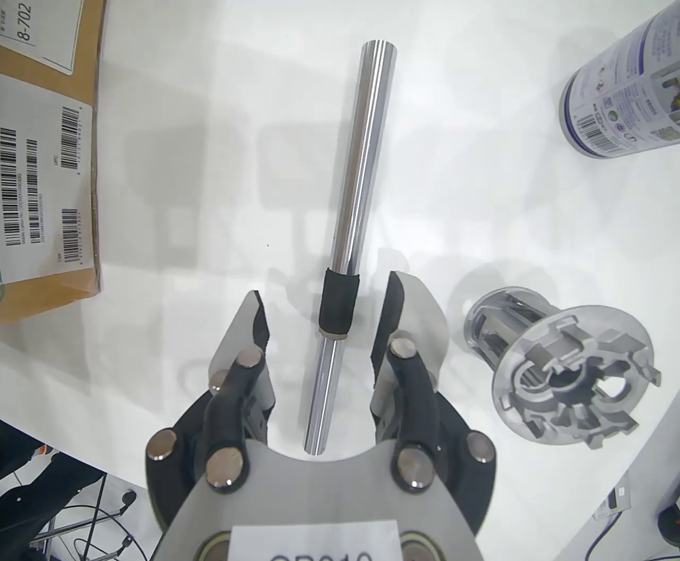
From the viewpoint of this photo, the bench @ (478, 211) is 13cm away.
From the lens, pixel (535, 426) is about 9cm away.
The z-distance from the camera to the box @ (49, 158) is 13cm.
